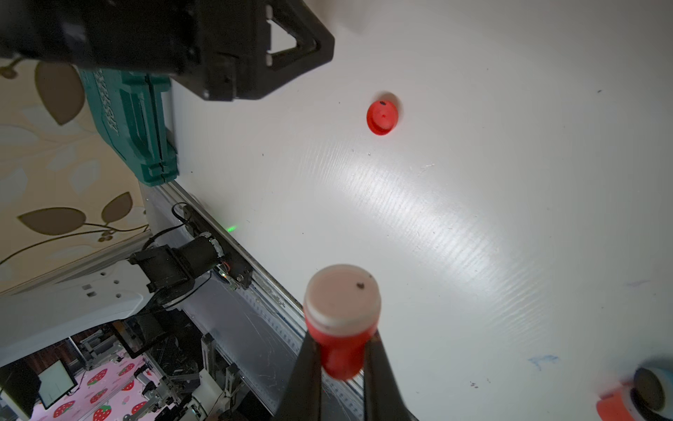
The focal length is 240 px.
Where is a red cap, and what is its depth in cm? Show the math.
Position in the image: (382, 113)
Edge pixels: (370, 105), (393, 128)
Size in pixels = √((393 - 370)² + (128 - 105)²) = 33 px
Actual size ≈ 2.6 cm
Distance from the camera = focal length · actual size / size in pixels = 240 · 2.6 / 33 = 18.9 cm
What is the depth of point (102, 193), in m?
0.549
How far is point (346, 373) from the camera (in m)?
0.076
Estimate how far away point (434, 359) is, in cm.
27.5
